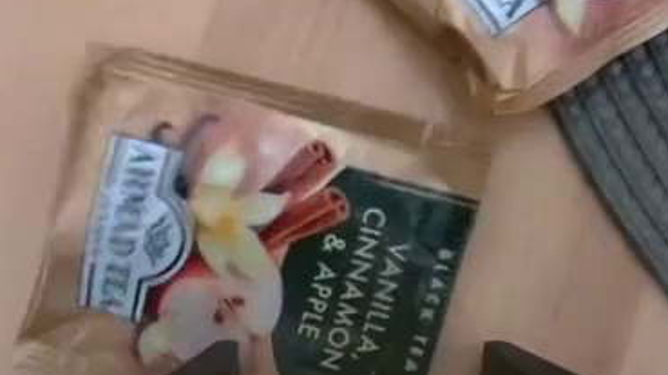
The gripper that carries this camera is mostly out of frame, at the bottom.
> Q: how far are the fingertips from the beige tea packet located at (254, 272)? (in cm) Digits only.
2.7
